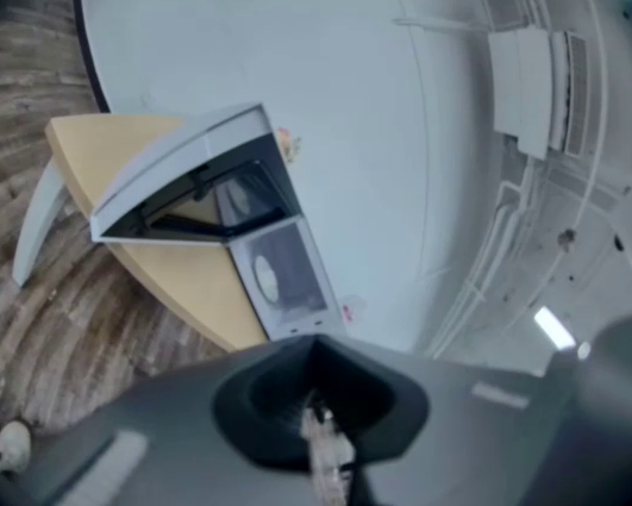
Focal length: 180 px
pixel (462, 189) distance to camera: 151 cm
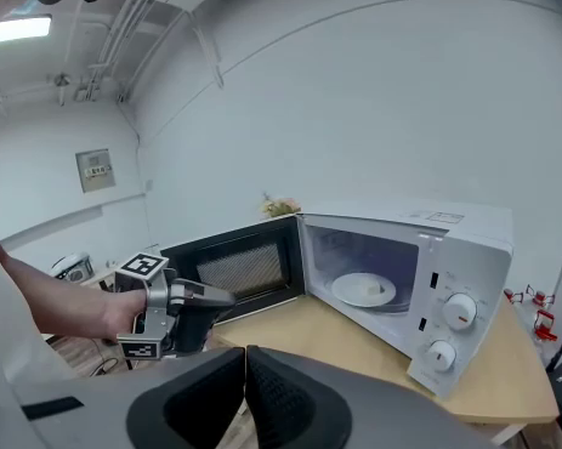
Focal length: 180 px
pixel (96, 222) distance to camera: 165 cm
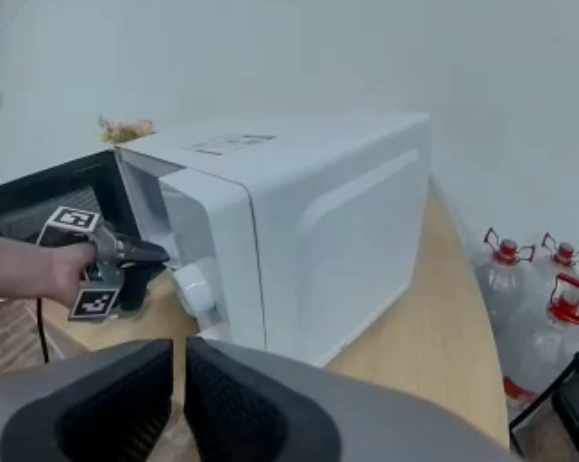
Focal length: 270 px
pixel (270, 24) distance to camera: 85 cm
